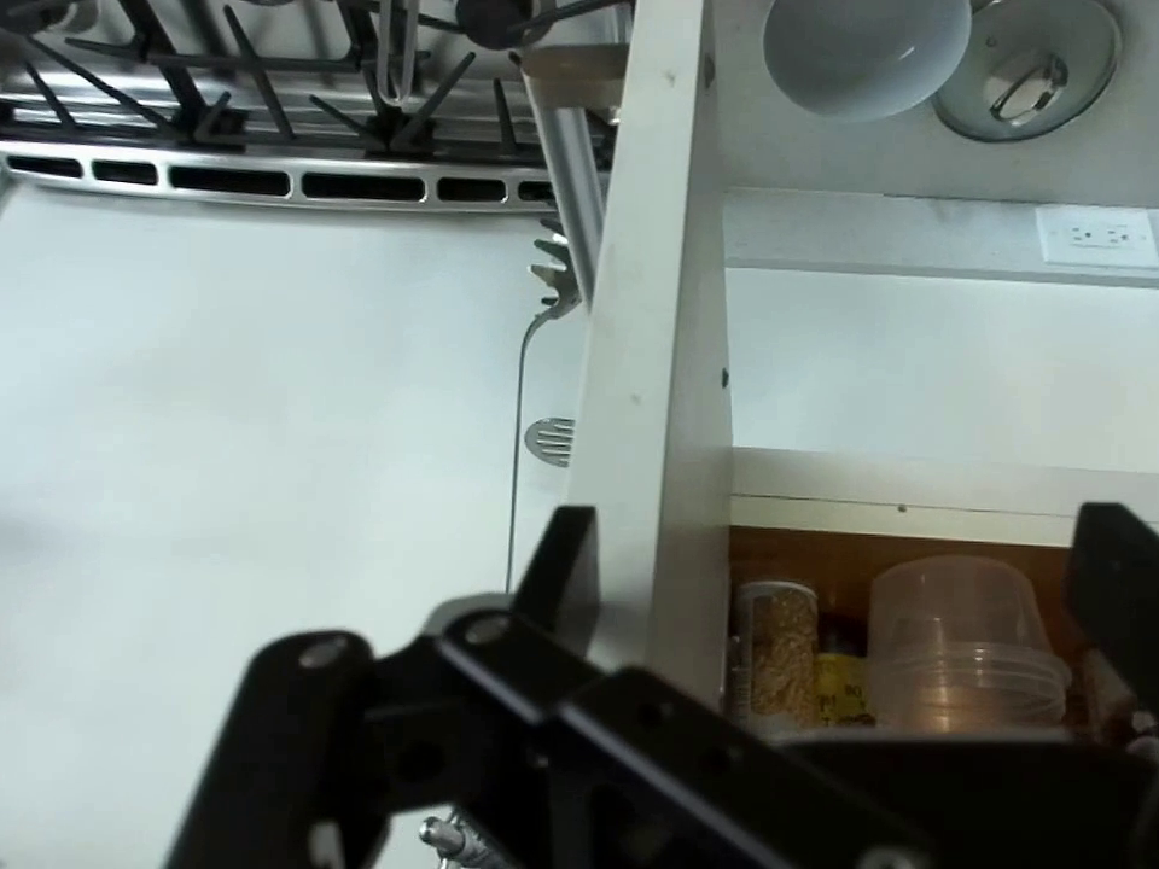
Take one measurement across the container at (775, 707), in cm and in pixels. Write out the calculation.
True size ≈ 4.7 cm
Edges: (740, 658), (815, 657)
Apparent size = √((815 - 740)² + (658 - 657)²) = 75 px
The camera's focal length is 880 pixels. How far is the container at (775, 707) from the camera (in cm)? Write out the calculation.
Distance = focal length × true size / apparent size = 880 × 4.7 / 75 = 55.1 cm
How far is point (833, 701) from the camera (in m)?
0.571
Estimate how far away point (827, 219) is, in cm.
99.2
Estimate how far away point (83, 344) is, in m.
0.906
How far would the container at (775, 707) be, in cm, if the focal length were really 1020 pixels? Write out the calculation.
Distance = focal length × true size / apparent size = 1020 × 4.7 / 75 = 63.9 cm
